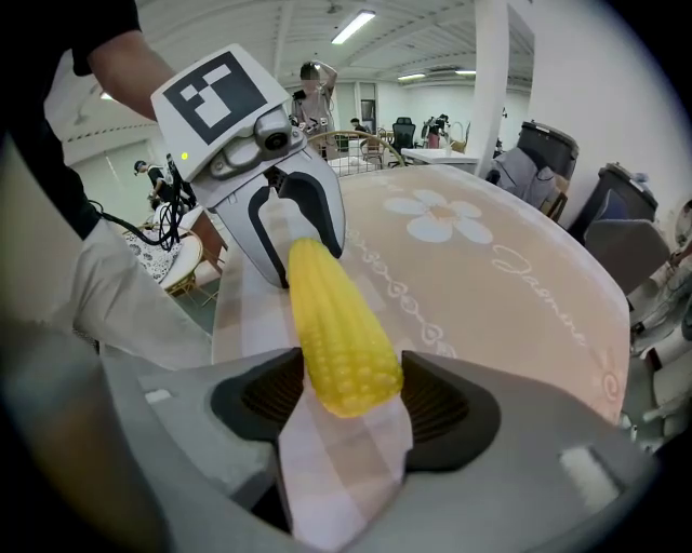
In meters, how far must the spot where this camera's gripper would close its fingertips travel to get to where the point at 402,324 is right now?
0.06

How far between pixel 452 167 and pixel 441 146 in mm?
4643

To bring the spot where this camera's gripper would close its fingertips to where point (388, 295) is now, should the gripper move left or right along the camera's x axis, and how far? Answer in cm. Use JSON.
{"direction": "right", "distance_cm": 4.4}

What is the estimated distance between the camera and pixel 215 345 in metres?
0.12

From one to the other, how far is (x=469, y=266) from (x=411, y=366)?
0.492 ft

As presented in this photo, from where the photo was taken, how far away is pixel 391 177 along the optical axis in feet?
1.17

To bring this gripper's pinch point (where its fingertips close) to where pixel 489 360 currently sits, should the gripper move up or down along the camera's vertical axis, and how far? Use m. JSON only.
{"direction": "down", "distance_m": 0.021}

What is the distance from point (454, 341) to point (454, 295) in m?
0.05

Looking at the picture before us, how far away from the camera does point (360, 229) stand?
0.731 ft

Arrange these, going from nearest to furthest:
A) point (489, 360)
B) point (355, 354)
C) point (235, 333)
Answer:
point (355, 354)
point (489, 360)
point (235, 333)

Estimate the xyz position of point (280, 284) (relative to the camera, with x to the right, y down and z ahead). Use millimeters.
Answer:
(-62, 12, 139)

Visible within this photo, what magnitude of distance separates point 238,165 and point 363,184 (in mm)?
288

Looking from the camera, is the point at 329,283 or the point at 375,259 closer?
the point at 329,283

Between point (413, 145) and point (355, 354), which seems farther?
point (413, 145)

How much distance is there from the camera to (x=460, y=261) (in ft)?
0.56

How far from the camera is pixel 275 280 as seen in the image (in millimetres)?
134

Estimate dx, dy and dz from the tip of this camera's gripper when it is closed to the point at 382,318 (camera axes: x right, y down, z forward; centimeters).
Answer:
(3.5, -1.2, 3.2)

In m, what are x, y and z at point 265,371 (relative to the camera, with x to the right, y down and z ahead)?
(-0.037, 0.044, 0.060)

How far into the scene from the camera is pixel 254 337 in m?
0.13

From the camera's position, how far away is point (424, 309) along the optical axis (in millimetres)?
139

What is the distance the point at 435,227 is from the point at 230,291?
0.28 meters

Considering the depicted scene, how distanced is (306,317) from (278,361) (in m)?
0.03

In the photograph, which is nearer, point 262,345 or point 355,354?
point 355,354

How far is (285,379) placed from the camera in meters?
0.07

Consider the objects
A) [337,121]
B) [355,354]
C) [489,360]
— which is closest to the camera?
[355,354]

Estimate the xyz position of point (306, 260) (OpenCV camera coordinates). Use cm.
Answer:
(-3.2, -0.8, 11.6)

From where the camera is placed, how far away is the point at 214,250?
1024 mm
